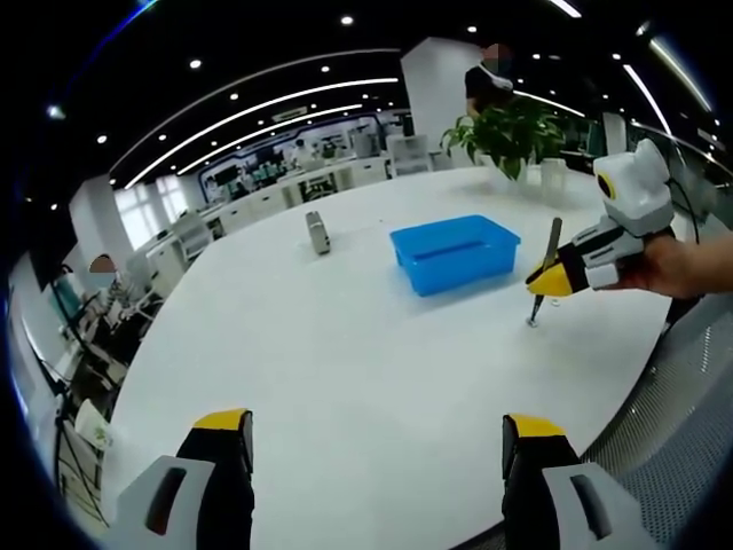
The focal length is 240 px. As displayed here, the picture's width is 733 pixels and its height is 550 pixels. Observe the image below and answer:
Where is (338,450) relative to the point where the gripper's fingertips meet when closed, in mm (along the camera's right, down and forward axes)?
(-38, 70, 57)

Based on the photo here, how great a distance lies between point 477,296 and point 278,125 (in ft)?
19.014

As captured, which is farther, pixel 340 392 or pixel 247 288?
pixel 247 288

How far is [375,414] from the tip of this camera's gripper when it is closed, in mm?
92

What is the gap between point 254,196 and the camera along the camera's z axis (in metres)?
2.196

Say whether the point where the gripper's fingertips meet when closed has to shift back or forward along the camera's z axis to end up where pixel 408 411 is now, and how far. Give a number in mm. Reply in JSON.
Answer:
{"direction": "forward", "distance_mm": 77}

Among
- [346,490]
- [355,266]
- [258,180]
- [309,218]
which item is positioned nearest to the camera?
[346,490]

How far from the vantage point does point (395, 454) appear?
16.3 cm

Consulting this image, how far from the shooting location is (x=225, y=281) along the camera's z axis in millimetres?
502

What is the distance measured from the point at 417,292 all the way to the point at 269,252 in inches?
17.34

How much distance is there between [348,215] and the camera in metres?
0.671

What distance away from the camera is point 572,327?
0.216 m

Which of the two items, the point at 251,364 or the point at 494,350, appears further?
the point at 251,364

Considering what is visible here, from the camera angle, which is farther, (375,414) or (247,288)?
(247,288)

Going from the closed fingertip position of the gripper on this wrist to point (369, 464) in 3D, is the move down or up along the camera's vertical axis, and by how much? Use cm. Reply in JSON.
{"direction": "down", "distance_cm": 7.3}

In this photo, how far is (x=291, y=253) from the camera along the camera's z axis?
528 mm

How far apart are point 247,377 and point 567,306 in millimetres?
410

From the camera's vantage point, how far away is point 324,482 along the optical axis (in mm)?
149

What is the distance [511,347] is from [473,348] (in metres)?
0.041

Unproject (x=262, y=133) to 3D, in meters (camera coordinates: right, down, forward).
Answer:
(-2.600, -3.666, 3.998)

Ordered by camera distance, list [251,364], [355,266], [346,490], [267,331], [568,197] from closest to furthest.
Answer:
[346,490], [251,364], [267,331], [355,266], [568,197]

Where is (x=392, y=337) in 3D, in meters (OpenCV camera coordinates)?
(0.014, 0.044, 0.268)

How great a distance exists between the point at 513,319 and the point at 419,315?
114mm

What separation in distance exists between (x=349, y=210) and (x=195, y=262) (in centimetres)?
63.4

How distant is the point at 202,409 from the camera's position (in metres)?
0.217

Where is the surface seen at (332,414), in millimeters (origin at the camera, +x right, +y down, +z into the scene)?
(-43, 107, 202)

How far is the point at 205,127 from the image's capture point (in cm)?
280.6
